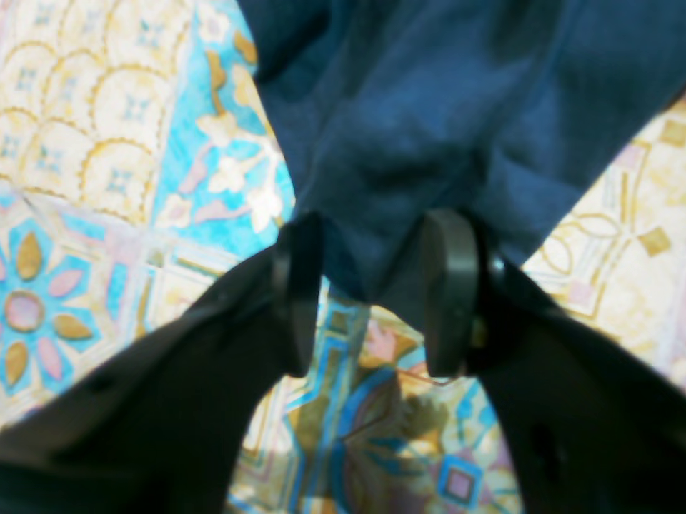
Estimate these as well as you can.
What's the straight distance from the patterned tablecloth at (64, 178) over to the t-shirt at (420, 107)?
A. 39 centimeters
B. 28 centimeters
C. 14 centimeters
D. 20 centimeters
C.
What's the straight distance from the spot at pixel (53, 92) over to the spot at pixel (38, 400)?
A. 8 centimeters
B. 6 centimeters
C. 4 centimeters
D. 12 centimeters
D.
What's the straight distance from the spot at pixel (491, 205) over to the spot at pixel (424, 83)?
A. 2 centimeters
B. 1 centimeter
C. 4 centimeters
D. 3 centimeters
C.
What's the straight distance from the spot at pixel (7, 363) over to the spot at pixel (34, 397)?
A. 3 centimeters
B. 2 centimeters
B.
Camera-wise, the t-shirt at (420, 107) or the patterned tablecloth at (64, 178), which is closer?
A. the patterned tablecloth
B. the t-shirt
B.
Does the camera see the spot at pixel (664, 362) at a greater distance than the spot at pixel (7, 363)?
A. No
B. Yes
A.
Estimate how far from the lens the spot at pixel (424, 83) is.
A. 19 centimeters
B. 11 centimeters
B.
